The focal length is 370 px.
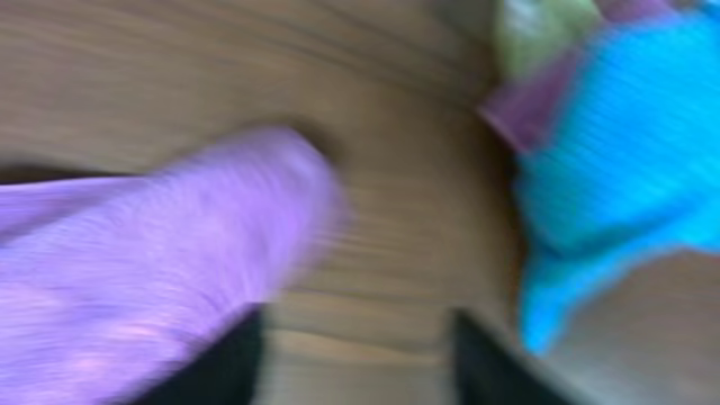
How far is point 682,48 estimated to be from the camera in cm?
20.7

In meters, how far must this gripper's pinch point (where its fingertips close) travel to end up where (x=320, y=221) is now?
0.143

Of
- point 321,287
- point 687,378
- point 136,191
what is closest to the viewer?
point 136,191

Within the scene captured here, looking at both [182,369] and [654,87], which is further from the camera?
[654,87]

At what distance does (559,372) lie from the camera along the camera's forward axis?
288 millimetres

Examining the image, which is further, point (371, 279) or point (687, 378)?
point (687, 378)

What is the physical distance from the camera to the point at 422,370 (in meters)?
0.259

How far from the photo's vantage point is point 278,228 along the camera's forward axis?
0.218m

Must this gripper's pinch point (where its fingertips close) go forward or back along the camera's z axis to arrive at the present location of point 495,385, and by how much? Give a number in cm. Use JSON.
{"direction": "back", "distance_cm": 2.5}

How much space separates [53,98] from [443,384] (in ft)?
1.000

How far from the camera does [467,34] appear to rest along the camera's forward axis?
0.854 ft

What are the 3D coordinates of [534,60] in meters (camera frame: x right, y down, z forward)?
(0.126, -0.099, 0.256)

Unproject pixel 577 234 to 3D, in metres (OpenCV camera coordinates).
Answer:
(0.138, 0.021, 0.227)

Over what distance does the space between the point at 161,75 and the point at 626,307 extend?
0.388m

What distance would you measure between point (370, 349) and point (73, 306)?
175mm

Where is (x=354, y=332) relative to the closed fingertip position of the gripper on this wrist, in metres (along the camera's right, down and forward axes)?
(-0.001, 0.054, 0.150)

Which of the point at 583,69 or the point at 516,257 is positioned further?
the point at 516,257

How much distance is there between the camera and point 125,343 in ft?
0.662

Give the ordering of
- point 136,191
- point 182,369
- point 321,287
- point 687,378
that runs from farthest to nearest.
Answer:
point 687,378 > point 321,287 > point 136,191 > point 182,369

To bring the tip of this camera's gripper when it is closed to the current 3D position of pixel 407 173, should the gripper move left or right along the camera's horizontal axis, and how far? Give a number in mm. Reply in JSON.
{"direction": "right", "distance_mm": 35}

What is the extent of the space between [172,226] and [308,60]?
13.0cm

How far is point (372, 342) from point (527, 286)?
0.393 ft

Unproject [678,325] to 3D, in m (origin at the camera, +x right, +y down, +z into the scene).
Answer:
(0.283, 0.109, 0.317)

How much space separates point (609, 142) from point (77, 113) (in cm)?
30.0

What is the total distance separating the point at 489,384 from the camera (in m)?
0.074

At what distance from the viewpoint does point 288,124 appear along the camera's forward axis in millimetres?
231

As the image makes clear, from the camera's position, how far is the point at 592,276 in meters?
0.236
